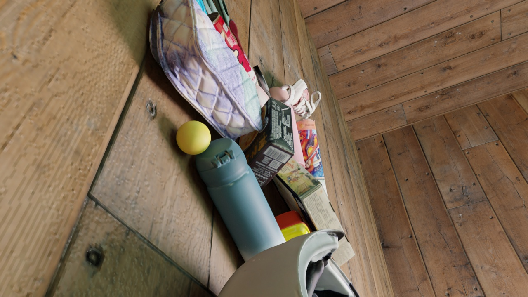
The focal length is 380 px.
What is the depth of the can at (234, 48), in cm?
62.9
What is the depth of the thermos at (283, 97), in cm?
81.2
